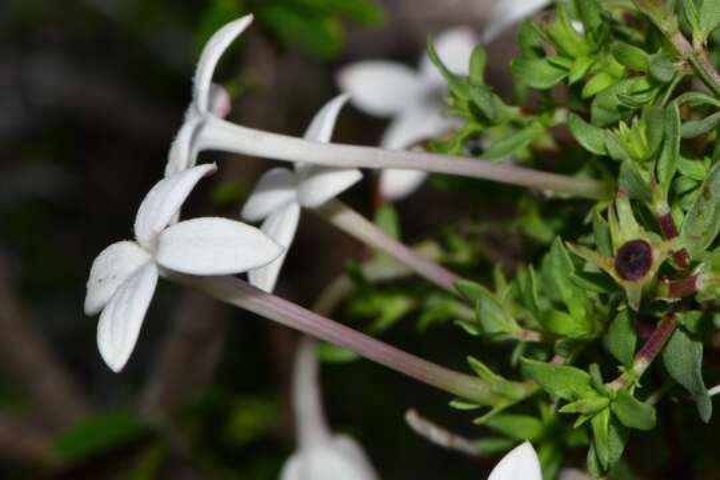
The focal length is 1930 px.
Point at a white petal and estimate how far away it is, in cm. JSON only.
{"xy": [214, 247], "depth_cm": 11.3}
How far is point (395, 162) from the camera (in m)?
0.13
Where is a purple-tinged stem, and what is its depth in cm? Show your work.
Position in the image: (342, 336)
Edge pixels: (168, 272), (504, 400)
Size in the image = √((504 − 168)² + (400 − 272)²) = 360 px
Actual size ≈ 2.3 cm
Depth = focal length × actual size ÷ size in the image = 1930 × 2.3 ÷ 360 = 12.3 cm
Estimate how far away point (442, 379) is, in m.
0.12
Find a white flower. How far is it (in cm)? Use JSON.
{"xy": [159, 254], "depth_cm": 11.6}
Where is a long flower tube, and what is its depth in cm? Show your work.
Position in the image: (332, 155)
Edge pixels: (188, 111), (604, 195)
Size in the image = √((604 − 188)² + (195 − 111)²) = 424 px
Actual size ≈ 2.8 cm
Depth = focal length × actual size ÷ size in the image = 1930 × 2.8 ÷ 424 = 12.7 cm
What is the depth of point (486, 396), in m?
0.12
